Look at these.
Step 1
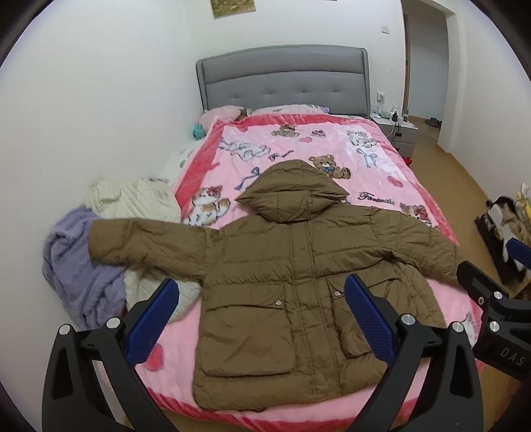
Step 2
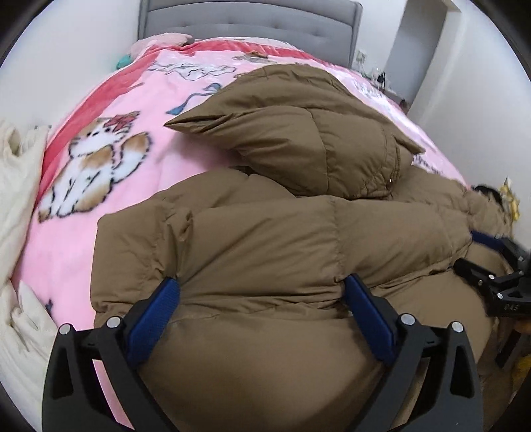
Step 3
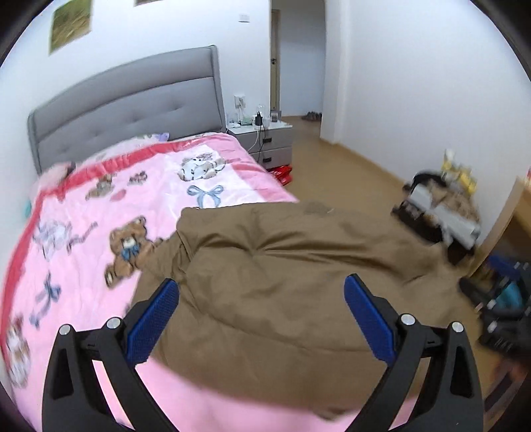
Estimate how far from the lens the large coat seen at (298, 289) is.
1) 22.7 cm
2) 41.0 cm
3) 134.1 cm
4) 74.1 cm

1

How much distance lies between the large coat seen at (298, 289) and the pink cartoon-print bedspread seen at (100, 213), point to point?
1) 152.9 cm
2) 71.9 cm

2

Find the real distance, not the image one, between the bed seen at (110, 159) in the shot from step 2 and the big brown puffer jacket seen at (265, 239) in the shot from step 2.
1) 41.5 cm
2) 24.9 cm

2

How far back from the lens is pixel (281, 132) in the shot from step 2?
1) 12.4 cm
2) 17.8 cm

2

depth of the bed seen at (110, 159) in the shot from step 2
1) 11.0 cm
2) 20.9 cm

2

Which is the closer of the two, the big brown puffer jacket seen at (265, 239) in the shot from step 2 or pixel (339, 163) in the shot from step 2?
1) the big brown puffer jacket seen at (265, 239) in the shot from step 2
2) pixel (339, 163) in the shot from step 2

1

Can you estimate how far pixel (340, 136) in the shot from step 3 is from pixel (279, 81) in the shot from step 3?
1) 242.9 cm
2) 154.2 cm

2

